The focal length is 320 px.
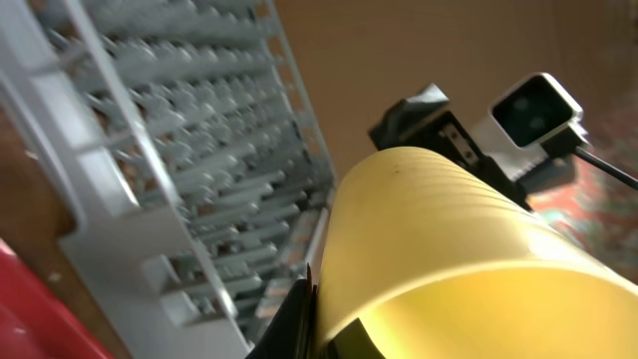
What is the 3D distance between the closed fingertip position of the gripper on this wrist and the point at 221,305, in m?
0.17

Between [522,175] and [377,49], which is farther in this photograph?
[377,49]

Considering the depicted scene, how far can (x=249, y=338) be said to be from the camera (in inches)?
12.00

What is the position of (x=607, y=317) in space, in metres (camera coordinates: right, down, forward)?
(0.072, 0.034, 0.080)

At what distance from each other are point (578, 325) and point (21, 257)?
0.959ft

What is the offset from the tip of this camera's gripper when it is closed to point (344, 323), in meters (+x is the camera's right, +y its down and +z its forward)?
(0.006, -0.005, -0.031)

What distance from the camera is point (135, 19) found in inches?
12.99

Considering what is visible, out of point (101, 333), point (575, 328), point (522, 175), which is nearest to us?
point (575, 328)

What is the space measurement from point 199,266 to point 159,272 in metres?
0.04

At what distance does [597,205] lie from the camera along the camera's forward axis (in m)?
2.06

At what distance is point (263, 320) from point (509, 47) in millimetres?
702

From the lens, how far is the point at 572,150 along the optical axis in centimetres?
22.7

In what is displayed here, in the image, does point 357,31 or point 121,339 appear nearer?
point 121,339

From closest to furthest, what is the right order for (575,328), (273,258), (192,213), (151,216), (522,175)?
1. (575,328)
2. (151,216)
3. (522,175)
4. (192,213)
5. (273,258)

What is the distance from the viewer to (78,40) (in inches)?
7.30

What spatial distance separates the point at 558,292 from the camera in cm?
8.7

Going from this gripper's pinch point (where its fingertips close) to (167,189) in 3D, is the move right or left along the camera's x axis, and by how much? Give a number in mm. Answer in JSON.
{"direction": "left", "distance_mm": 98}

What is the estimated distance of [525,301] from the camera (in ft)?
0.32

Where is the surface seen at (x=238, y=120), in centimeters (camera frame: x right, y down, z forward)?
(-13.0, -9.8, 52.0)

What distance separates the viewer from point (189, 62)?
0.41 metres

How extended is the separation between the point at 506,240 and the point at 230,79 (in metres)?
0.54

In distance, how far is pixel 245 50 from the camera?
59.7 centimetres

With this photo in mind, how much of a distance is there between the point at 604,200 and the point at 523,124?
2.47 meters

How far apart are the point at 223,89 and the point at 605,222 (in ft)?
8.46

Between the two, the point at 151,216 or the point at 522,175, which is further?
the point at 522,175

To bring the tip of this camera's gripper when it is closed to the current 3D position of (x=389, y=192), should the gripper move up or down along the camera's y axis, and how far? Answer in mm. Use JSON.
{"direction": "up", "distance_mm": 30}

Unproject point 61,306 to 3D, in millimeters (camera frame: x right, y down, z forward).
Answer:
(-168, 82, 208)
